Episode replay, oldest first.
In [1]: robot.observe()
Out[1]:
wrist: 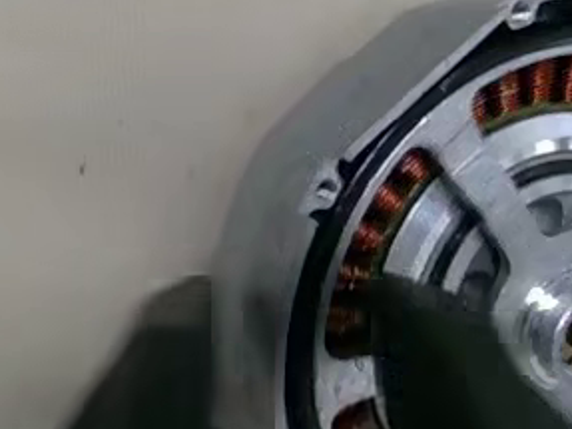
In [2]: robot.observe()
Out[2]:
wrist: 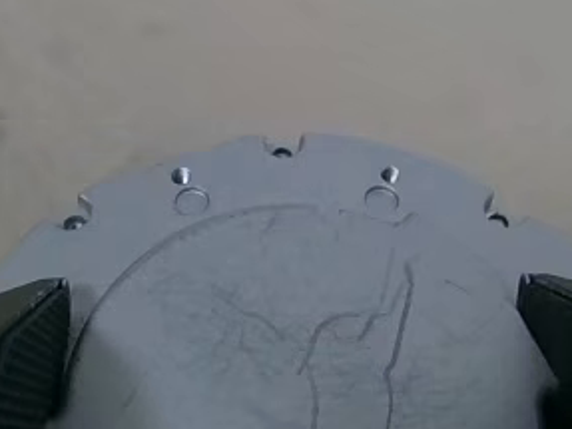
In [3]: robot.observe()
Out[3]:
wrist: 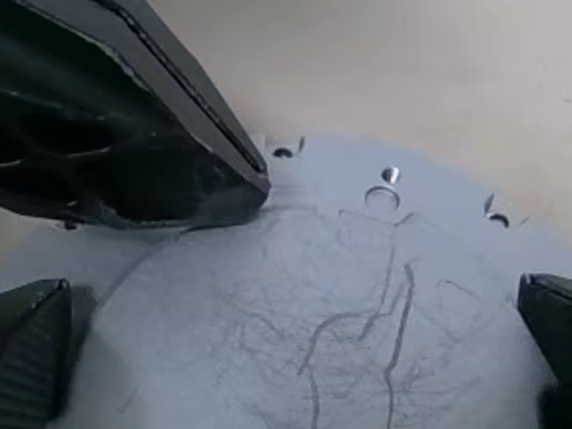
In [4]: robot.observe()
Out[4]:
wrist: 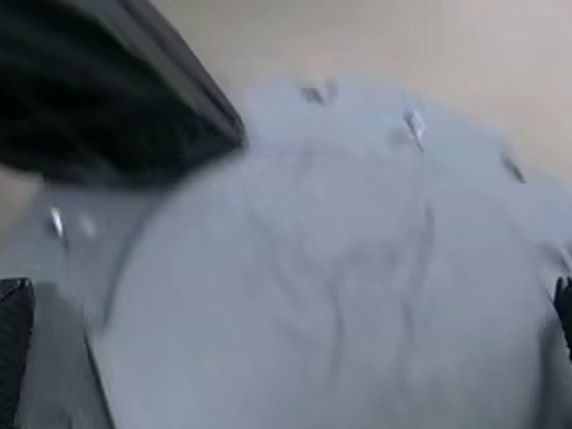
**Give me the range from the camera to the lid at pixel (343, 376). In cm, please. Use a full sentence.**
The estimated depth of the lid at pixel (343, 376) from the camera is 9.3 centimetres.

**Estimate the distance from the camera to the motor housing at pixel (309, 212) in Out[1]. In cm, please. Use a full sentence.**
From where the picture was taken, the motor housing at pixel (309, 212) in Out[1] is about 9.7 centimetres away.

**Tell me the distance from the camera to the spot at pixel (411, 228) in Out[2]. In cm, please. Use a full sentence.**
Looking through the camera, the spot at pixel (411, 228) in Out[2] is about 10.5 centimetres away.

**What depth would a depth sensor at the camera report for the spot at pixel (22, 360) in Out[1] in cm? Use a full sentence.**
The distance between the lens and the spot at pixel (22, 360) in Out[1] is 11.0 centimetres.

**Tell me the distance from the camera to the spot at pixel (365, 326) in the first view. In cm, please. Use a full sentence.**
Along the camera's viewing axis, the spot at pixel (365, 326) in the first view is 10.0 centimetres out.

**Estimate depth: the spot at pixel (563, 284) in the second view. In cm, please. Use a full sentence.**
The spot at pixel (563, 284) in the second view lies at roughly 9.8 centimetres from the camera.

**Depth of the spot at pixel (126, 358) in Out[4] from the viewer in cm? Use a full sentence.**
Measured from the camera, the spot at pixel (126, 358) in Out[4] is 9.3 centimetres away.

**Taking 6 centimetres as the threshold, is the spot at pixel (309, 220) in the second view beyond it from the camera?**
yep

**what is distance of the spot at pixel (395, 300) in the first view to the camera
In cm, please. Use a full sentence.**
The distance from the camera to the spot at pixel (395, 300) in the first view is 9.3 centimetres.

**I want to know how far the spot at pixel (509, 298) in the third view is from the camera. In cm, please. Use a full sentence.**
The spot at pixel (509, 298) in the third view sits 10.1 centimetres from the camera.

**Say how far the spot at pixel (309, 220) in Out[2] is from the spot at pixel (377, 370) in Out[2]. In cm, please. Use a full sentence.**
From the spot at pixel (309, 220) in Out[2] to the spot at pixel (377, 370) in Out[2] it is 2.3 centimetres.

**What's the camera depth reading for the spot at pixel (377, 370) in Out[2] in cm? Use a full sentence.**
Relative to the camera, the spot at pixel (377, 370) in Out[2] sits at a depth of 9.1 centimetres.

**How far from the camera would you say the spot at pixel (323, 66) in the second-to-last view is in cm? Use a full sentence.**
The spot at pixel (323, 66) in the second-to-last view has a depth from the camera of 16.6 centimetres.

